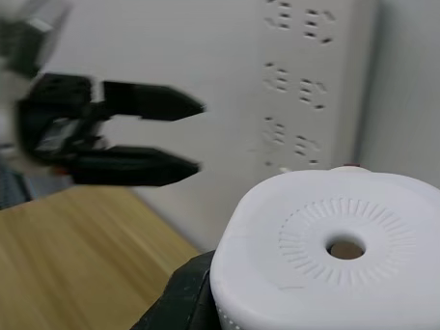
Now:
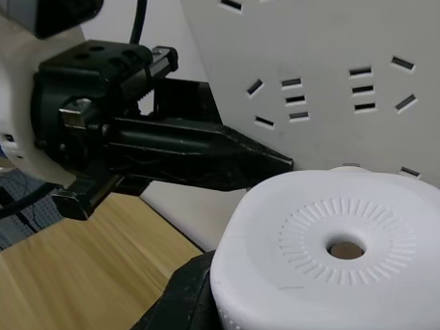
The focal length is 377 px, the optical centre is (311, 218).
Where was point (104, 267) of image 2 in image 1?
[87, 239]
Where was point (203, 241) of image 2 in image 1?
[183, 225]
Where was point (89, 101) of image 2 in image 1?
moved
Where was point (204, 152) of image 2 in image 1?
moved
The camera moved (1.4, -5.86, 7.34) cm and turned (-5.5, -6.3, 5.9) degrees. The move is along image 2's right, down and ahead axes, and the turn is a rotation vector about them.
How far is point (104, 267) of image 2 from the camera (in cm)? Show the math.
Same point in image 1: (87, 239)
Lens distortion: too large to triangulate
Estimated depth: about 49.0 cm
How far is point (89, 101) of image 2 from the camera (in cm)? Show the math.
Same point in image 1: it moved, so can't triangulate
Estimated depth: about 13.6 cm
